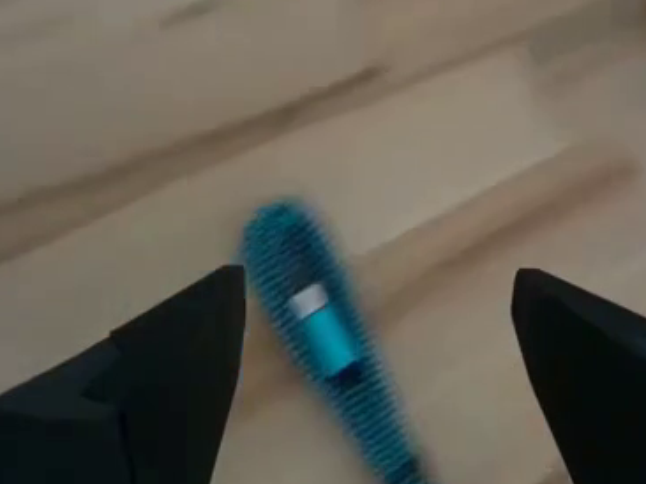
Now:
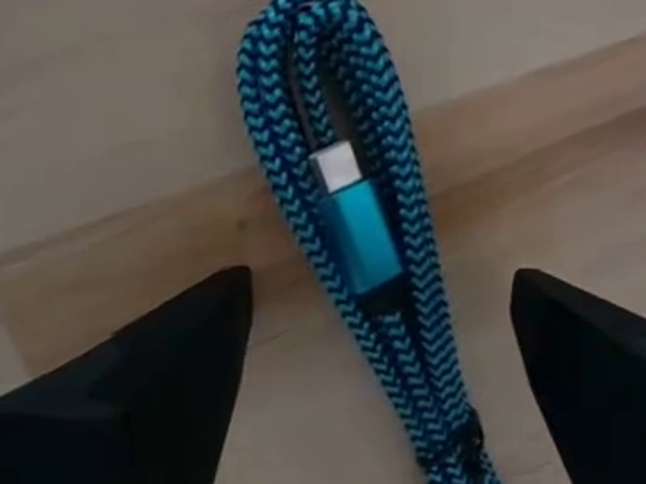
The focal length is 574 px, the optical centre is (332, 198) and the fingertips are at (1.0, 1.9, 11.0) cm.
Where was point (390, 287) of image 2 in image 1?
[351, 369]
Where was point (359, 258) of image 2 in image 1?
[325, 354]
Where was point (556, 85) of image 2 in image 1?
[426, 235]
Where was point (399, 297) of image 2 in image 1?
[357, 376]
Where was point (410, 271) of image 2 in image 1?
[361, 357]
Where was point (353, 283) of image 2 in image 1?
[327, 370]
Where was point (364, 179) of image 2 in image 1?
[328, 303]
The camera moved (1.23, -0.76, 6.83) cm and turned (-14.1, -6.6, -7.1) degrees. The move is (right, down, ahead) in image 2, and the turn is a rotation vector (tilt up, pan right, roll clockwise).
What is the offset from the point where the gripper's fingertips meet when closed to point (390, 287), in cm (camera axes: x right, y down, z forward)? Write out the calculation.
Match in image 1: (351, 369)
Lens distortion: small
Without the rotation = (351, 369) rotated by (14.1, 6.6, 7.1) degrees = (404, 229)
Parallax in y = 229 - 287 = -58 px
Pixels from centre = 229 - 198 = 31 px
Depth = (focal length · move down - pixels from centre · move ahead) / parallax = (574 · (-0.76) - 31 · 6.83) / (-58) = (-436.24 - 211.73) / (-58) = -647.97 / (-58) = 11.2 cm
Right of the camera = (x - centre x) · depth / focal length = (390 - 332) · 11.2 / 574 = 1.1 cm
Down from the camera = (y - centre y) · depth / focal length = (287 - 198) · 11.2 / 574 = 1.7 cm
Offset = (right, down, depth) - fingertips = (1.1, 1.7, 11.2) - (1.0, 1.9, 11.0) = (0.1, -0.2, 0.2) cm
Would the fingertips close on that exact spot? yes
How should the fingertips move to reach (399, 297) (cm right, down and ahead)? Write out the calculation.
Match in image 1: (357, 376)
Lens distortion: small
Without the rotation = (357, 376) rotated by (14.1, 6.6, 7.1) degrees = (408, 236)
Parallax in y = 236 - 297 = -61 px
Pixels from centre = 236 - 198 = 38 px
Depth = (focal length · move down - pixels from centre · move ahead) / parallax = (574 · (-0.76) - 38 · 6.83) / (-61) = (-436.24 - 259.54) / (-61) = -695.78 / (-61) = 11.4 cm
Right of the camera = (x - centre x) · depth / focal length = (399 - 332) · 11.4 / 574 = 1.3 cm
Down from the camera = (y - centre y) · depth / focal length = (297 - 198) · 11.4 / 574 = 2.0 cm
Offset = (right, down, depth) - fingertips = (1.3, 2.0, 11.4) - (1.0, 1.9, 11.0) = (0.3, 0.1, 0.4) cm
Would the fingertips close on that exact spot? yes
